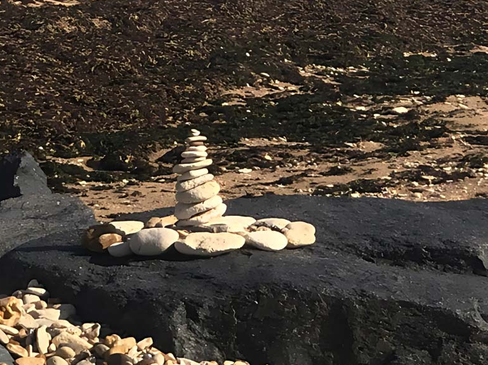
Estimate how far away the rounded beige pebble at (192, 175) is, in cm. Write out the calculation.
Edge pixels: (176, 182), (213, 175)
Physical span ≈ 20.3 cm
Apparent span = √((213 − 176)² + (182 − 175)²) = 38 px
Focal length ≈ 1120 px
Depth = focal length × physical span ÷ apparent span = 1120 × 20.3 ÷ 38 = 598.3 cm
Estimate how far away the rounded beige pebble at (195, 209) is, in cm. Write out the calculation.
Edge pixels: (174, 212), (222, 202)
Physical span ≈ 27.3 cm
Apparent span = √((222 − 174)² + (212 − 202)²) = 49 px
Depth = focal length × physical span ÷ apparent span = 1120 × 27.3 ÷ 49 = 624.0 cm
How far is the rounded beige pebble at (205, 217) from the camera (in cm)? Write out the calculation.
Edge pixels: (177, 226), (226, 205)
Physical span ≈ 29.4 cm
Apparent span = √((226 − 177)² + (226 − 205)²) = 53 px
Depth = focal length × physical span ÷ apparent span = 1120 × 29.4 ÷ 53 = 621.3 cm
